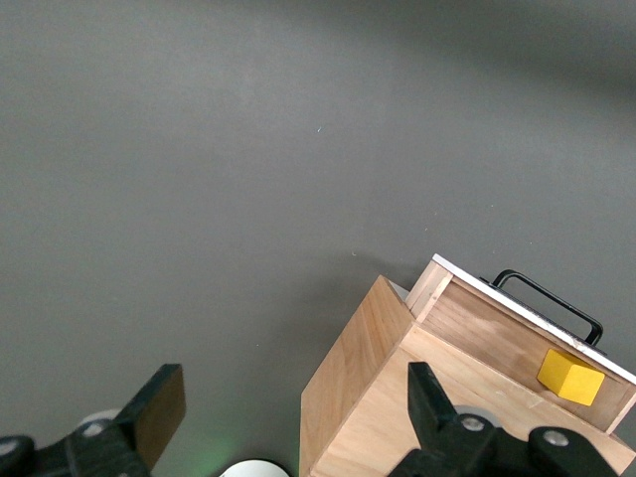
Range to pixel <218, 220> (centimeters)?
61.3 centimeters
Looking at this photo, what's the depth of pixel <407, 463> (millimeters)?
83 millimeters
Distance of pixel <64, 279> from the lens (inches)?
24.5 inches
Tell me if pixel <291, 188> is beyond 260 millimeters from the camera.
Yep
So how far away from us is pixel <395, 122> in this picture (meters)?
0.592 meters
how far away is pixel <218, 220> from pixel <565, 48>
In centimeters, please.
59.4 centimeters
